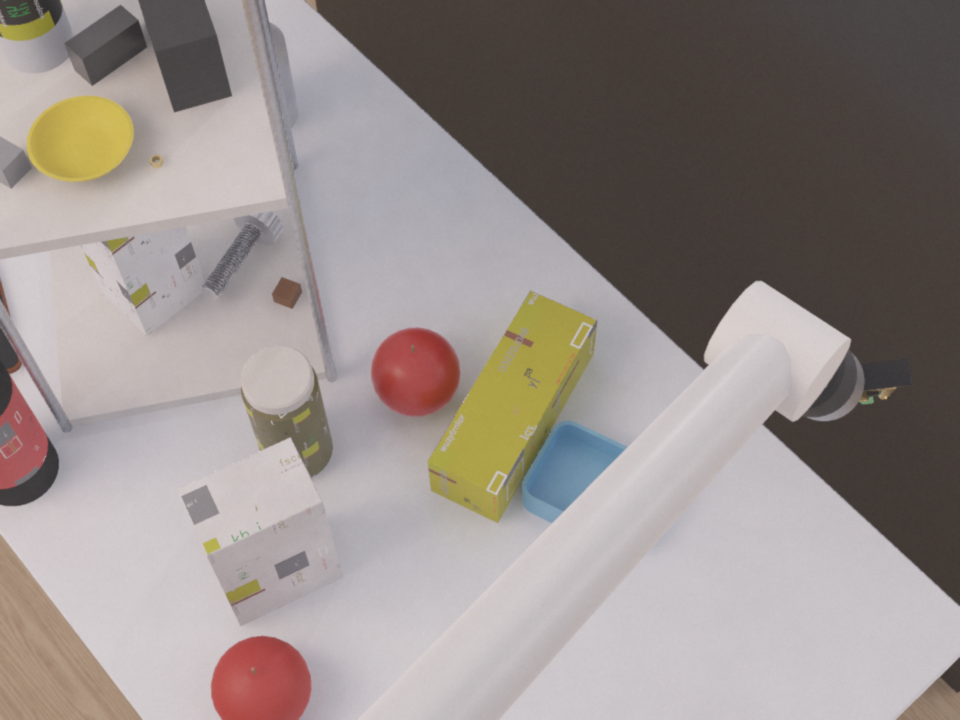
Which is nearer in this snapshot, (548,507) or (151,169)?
(151,169)

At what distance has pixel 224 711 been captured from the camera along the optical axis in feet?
3.980

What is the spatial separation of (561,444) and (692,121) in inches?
16.93

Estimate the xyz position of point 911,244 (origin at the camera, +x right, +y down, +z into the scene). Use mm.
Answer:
(414, -111, 1428)

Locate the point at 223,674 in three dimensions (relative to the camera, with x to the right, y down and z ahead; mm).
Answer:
(-209, 257, 1216)

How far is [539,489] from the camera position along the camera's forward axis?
1363 mm

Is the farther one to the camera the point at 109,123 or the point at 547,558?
the point at 109,123

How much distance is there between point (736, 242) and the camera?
1688 millimetres

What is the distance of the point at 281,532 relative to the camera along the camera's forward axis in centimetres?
118.9

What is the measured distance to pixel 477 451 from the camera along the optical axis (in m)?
1.313

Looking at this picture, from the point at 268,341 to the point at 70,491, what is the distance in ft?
0.756

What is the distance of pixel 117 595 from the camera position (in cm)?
132.3

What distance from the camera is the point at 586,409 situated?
1.405m

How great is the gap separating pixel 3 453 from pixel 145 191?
11.11 inches

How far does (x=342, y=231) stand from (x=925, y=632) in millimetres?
676

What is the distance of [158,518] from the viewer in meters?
1.358
